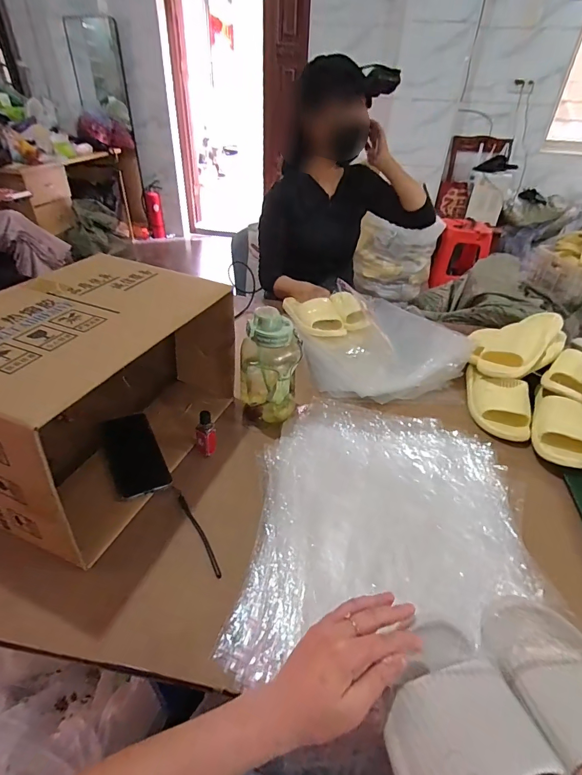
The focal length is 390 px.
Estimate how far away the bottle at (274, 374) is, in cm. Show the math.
Opposite edges: (276, 308), (262, 427)
Actual size across the line of sight ≈ 21.6 cm
Size in the image = √((276 − 262)² + (427 − 308)²) = 120 px
Depth = focal length × actual size ÷ size in the image = 390 × 21.6 ÷ 120 = 70.2 cm
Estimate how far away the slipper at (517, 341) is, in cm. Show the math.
Opposite edges: (468, 363), (565, 335)
Actual size across the line of sight ≈ 22.3 cm
Size in the image = √((565 − 468)² + (363 − 335)²) = 101 px
Depth = focal length × actual size ÷ size in the image = 390 × 22.3 ÷ 101 = 86.1 cm
